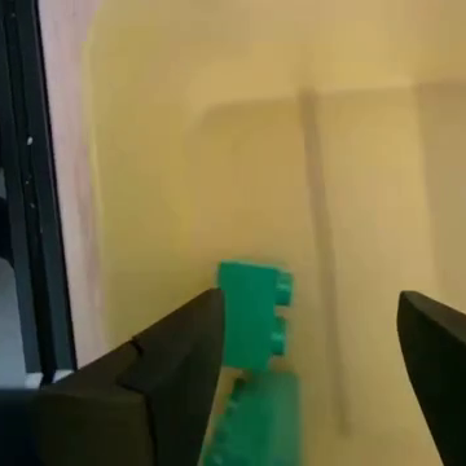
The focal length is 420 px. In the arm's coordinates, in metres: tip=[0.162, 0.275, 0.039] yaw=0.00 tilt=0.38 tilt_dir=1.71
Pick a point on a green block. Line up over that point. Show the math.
Green block: at (256, 286)
Going straight down, the gripper lands at: (309, 285)
Offset right in the image ≈ -0.017 m
Offset up in the image ≈ 0.003 m
Image right, in the arm's axes = (cos(yaw), sin(yaw)) = (cos(0.00), sin(0.00)) = (1.000, 0.000)
Image up, in the arm's axes = (-sin(yaw), cos(yaw)) = (0.000, 1.000)
Move = offset right * image right + offset up * image up = -0.017 * (1.000, 0.000) + 0.003 * (0.000, 1.000) = (-0.017, 0.003) m
Target = tip + move = (0.162, 0.275) + (-0.017, 0.003) = (0.145, 0.278) m
Length of the move = sqrt((-0.017)^2 + 0.003^2) = 0.017 m
Lined up to begin with (within 0.02 m)? 0.017 < 0.02, so yes
